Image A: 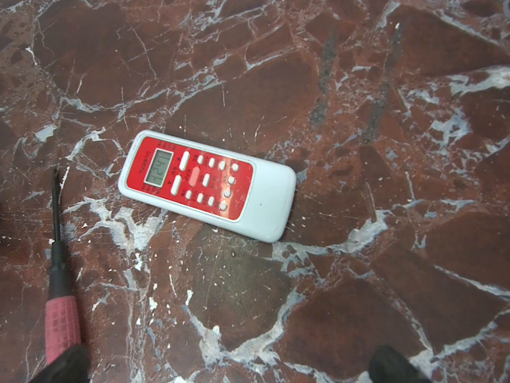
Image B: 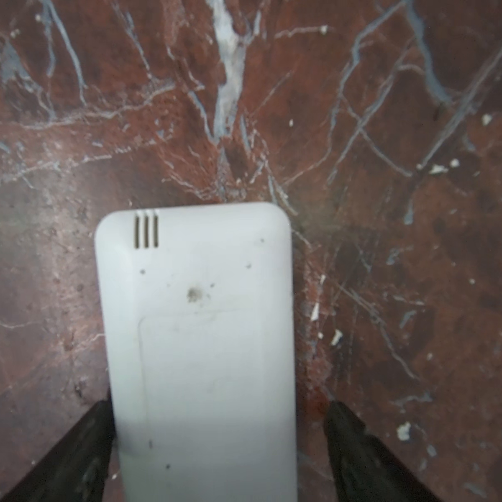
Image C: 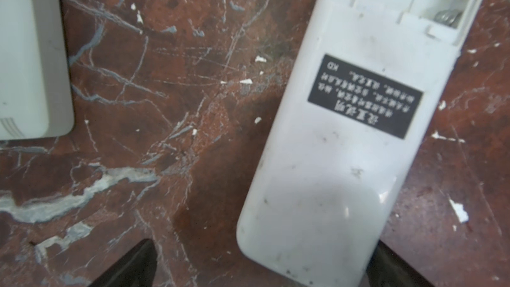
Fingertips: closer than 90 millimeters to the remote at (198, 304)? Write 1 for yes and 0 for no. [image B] 1
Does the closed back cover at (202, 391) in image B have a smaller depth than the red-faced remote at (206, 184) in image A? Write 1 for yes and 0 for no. 1
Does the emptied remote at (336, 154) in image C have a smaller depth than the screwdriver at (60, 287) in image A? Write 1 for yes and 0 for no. 1
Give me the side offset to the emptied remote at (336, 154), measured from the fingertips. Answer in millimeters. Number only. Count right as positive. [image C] +29
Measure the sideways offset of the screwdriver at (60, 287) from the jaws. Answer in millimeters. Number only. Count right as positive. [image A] -121
